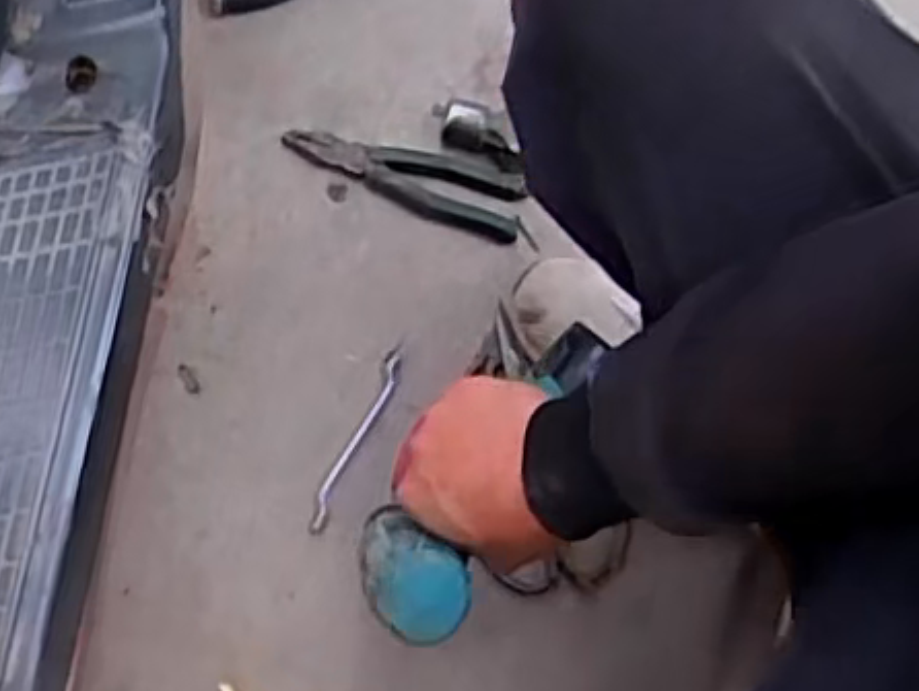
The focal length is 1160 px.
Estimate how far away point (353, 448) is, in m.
0.797
